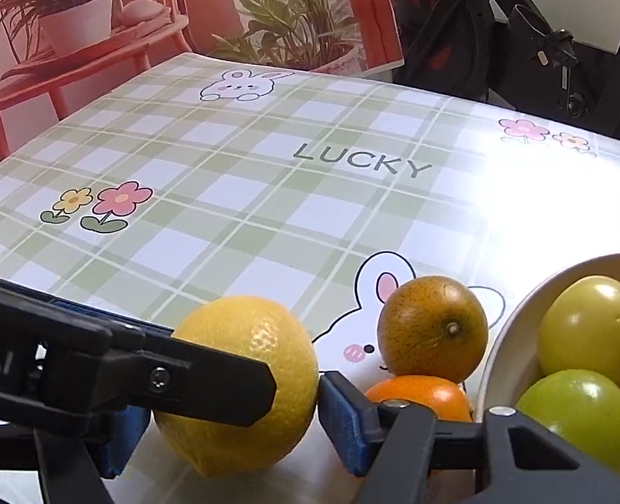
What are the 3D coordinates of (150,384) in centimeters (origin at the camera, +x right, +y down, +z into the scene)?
(-3.2, 2.7, 9.2)

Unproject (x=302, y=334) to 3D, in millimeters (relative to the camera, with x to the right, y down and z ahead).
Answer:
(-2, 24, 141)

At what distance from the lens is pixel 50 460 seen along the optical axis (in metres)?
0.066

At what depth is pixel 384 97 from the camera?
1.267 feet

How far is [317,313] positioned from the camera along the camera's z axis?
0.217 meters

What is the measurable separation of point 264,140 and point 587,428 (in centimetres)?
28.3

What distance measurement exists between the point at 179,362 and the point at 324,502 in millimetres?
88

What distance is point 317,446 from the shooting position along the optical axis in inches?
6.58

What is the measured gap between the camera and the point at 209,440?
0.391ft

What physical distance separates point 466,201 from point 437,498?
179 mm

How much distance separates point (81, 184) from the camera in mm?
320

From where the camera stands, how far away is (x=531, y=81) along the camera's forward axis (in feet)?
3.098

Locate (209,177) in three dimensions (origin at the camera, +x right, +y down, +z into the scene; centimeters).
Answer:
(-6.5, -4.9, 30.9)

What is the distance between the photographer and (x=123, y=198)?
11.77 inches

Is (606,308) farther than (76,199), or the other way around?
(76,199)

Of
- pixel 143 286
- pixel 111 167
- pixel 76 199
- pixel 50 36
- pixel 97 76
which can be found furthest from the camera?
pixel 97 76

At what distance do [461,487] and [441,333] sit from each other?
0.051 m

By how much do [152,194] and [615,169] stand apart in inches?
12.57

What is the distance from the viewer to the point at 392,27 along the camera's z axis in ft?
3.511

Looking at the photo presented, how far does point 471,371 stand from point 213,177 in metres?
0.209

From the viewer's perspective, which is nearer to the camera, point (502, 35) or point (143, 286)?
point (143, 286)

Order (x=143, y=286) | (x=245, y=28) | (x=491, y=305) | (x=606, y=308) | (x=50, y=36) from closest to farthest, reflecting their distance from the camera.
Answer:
(x=606, y=308) < (x=491, y=305) < (x=143, y=286) < (x=50, y=36) < (x=245, y=28)

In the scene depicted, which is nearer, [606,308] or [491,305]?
[606,308]
